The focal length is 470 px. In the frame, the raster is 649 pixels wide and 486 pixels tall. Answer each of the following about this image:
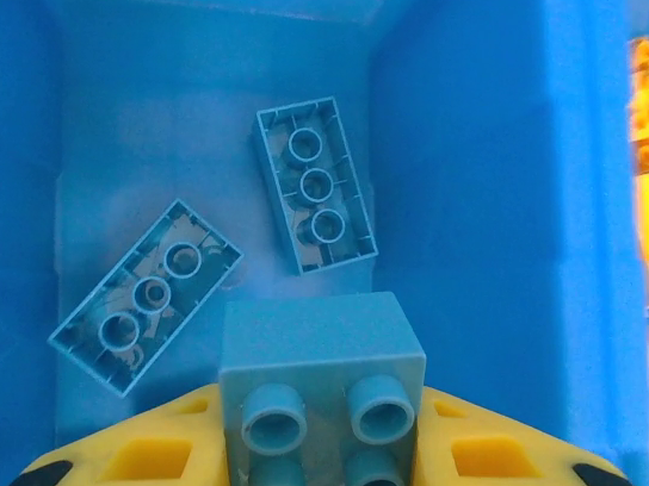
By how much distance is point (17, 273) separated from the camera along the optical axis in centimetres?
14.3

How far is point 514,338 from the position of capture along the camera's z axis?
0.376 feet

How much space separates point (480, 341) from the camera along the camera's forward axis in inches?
5.05

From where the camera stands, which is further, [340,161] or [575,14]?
[340,161]

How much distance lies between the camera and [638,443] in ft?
0.33

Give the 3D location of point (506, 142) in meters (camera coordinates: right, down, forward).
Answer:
(0.045, -0.025, 0.117)

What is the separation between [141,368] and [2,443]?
4.3 centimetres

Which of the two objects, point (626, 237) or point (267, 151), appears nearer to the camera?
point (626, 237)

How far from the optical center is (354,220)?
0.645ft

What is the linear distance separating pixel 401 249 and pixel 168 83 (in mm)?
115

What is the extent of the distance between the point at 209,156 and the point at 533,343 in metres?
0.14

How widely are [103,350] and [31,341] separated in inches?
0.88

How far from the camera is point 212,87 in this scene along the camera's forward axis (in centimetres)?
19.2

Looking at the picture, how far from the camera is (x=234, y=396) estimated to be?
6.7cm

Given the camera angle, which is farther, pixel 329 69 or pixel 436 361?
pixel 329 69

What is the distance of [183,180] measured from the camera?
7.39 inches

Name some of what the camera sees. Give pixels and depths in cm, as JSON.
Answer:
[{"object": "light blue two-by-two brick", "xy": [320, 396], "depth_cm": 6.9}]

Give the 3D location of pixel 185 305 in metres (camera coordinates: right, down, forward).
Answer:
(-0.050, 0.022, 0.167)
